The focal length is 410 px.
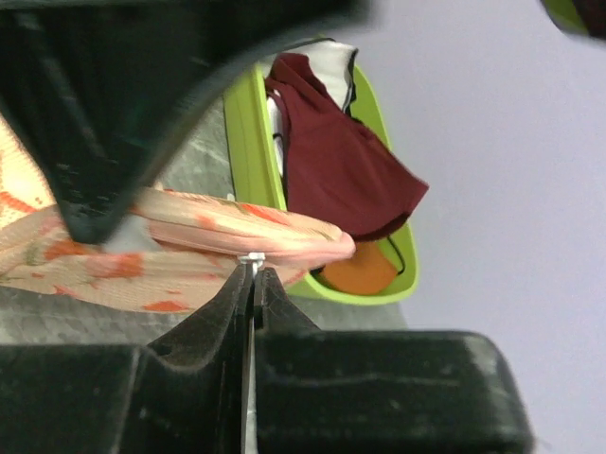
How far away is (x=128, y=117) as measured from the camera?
0.106m

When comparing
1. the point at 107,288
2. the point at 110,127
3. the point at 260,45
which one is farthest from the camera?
the point at 107,288

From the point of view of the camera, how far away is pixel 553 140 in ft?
1.736

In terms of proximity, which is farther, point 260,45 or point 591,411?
point 591,411

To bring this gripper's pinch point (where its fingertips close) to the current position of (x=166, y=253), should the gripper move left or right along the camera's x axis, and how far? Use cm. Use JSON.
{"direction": "left", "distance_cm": 3.2}

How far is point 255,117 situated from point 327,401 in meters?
0.395

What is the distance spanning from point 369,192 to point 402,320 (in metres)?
0.286

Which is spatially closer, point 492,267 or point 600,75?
point 600,75

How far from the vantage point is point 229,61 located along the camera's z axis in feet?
0.295

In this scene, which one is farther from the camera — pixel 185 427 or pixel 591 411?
pixel 591 411

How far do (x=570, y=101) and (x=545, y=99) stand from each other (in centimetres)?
2.6

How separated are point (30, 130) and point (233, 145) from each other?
0.337 metres

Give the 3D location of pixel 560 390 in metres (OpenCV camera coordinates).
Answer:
(0.340, 0.217, 0.568)

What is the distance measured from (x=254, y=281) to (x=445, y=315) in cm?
57.4

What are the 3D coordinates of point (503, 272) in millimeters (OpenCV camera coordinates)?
(274, 63, 584)

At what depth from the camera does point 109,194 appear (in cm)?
12.6

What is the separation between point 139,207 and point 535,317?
0.582 m

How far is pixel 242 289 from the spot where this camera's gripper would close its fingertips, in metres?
0.035

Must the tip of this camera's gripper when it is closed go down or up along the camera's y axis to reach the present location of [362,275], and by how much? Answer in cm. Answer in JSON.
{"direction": "down", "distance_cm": 4.3}

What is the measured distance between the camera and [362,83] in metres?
0.627

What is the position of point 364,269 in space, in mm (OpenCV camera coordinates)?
(76, 53, 531)

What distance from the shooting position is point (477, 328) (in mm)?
613

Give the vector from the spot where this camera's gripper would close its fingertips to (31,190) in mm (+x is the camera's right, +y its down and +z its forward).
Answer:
(-143, -40, 81)

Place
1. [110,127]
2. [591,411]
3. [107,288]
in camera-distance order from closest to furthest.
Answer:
[110,127] → [107,288] → [591,411]

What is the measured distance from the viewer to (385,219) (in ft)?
1.483

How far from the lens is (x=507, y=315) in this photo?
0.589m

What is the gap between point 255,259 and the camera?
0.147 meters
